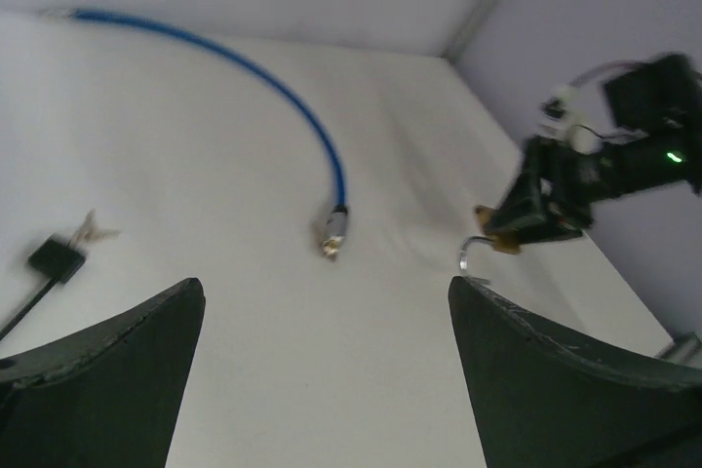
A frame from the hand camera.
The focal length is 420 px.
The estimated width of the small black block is 35 millimeters.
